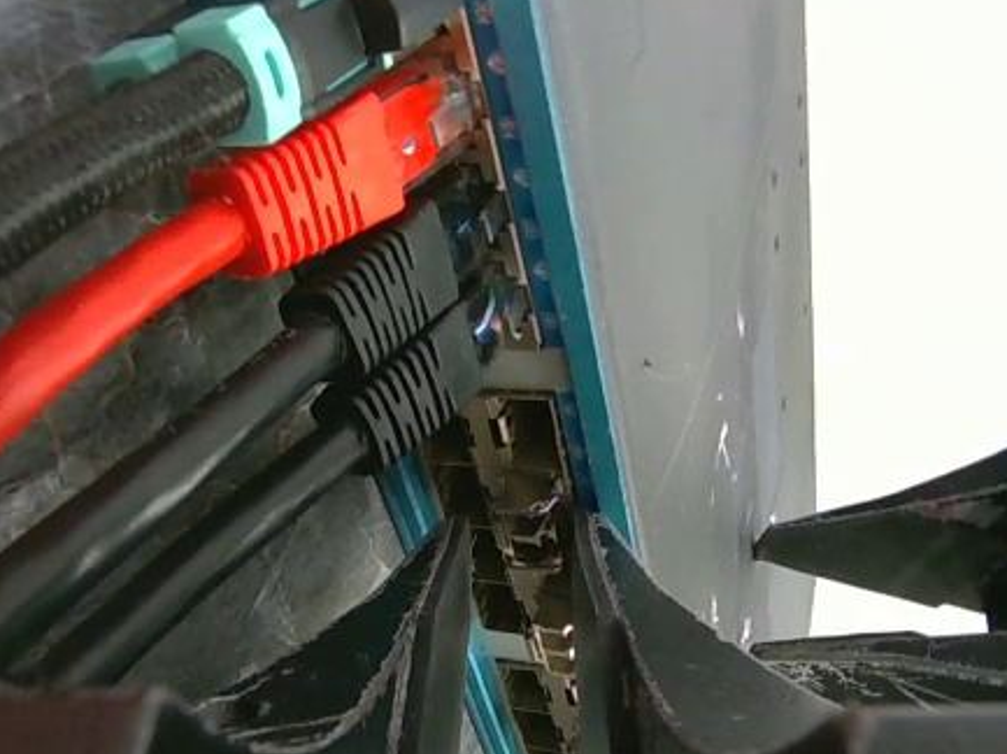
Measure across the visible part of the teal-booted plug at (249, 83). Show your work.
Actual size ~ 1.2 cm
Opposite edges: (214, 10), (276, 138)
Apparent size = sqrt((276 - 214)**2 + (138 - 10)**2) = 142 px
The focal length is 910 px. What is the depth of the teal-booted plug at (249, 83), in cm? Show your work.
Depth = focal length * actual size / apparent size = 910 * 1.2 / 142 = 7.7 cm
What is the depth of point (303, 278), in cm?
10.3
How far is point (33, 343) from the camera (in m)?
0.071
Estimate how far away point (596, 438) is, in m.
0.136
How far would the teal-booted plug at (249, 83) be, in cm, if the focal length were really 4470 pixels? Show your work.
Depth = focal length * actual size / apparent size = 4470 * 1.2 / 142 = 37.8 cm
